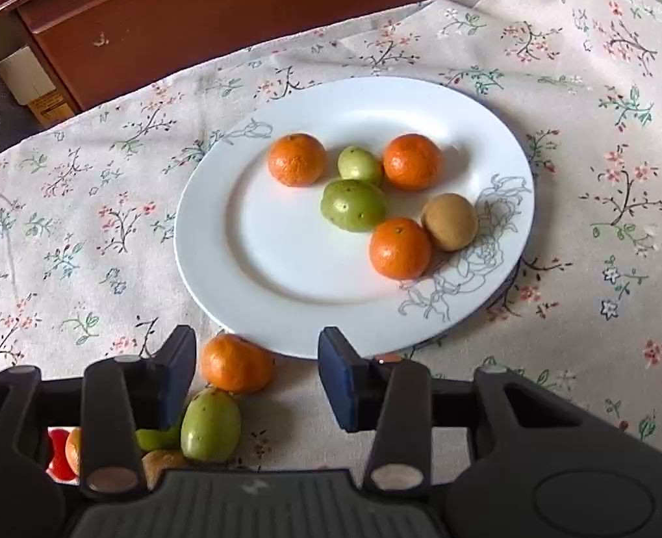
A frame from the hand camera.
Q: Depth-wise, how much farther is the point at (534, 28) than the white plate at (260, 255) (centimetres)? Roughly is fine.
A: 7 centimetres
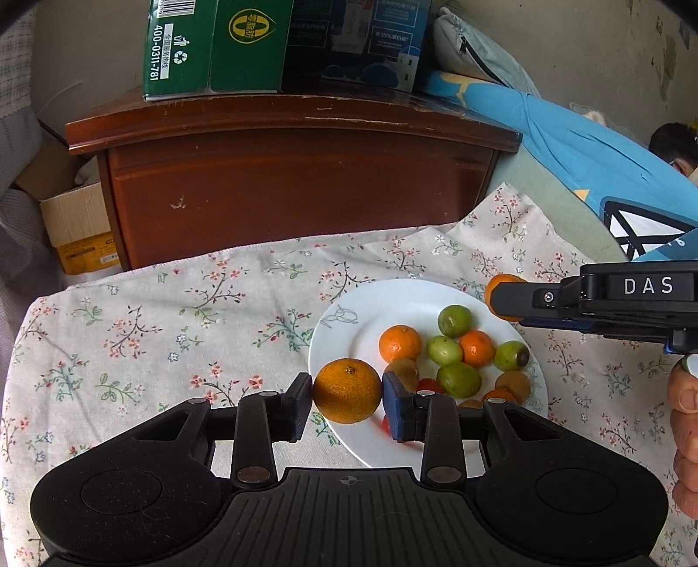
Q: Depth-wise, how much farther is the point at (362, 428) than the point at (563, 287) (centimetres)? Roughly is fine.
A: 7 centimetres
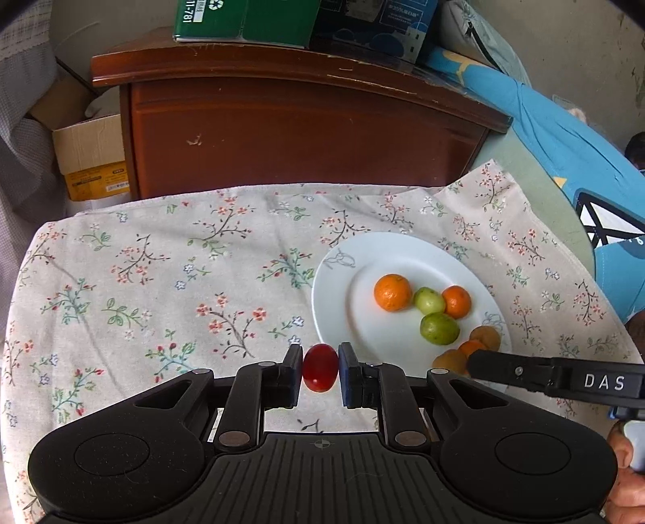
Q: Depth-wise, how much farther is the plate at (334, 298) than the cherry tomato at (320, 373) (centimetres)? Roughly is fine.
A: 10 centimetres
